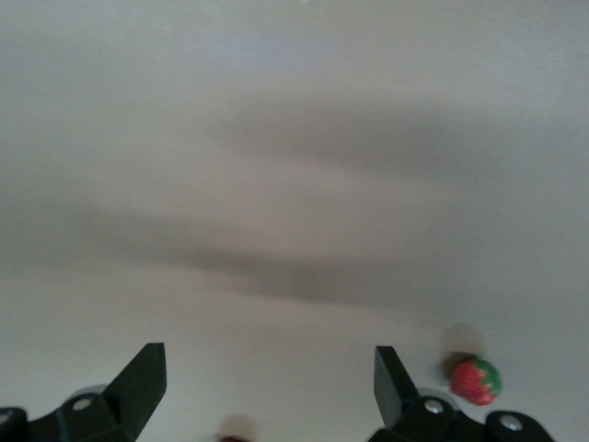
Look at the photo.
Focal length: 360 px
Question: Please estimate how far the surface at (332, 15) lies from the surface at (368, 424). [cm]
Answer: 30.9

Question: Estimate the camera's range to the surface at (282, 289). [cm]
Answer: 24.7

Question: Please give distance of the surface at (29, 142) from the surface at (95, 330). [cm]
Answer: 13.9

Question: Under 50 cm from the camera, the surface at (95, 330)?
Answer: Yes.

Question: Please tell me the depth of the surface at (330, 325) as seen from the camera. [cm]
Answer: 26.0

